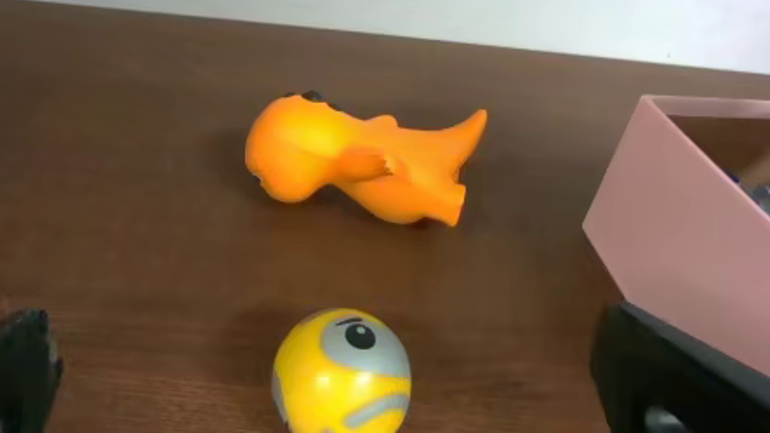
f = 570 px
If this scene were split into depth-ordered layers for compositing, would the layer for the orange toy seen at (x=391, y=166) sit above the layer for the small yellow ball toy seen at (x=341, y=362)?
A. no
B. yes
A. no
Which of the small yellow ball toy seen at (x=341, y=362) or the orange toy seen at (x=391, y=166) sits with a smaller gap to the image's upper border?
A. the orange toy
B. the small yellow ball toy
A. the orange toy
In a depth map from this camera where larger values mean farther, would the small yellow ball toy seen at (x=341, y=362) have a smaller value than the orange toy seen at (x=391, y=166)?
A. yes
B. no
A. yes
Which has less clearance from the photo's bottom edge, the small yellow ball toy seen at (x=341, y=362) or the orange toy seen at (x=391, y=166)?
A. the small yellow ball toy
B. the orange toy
A. the small yellow ball toy
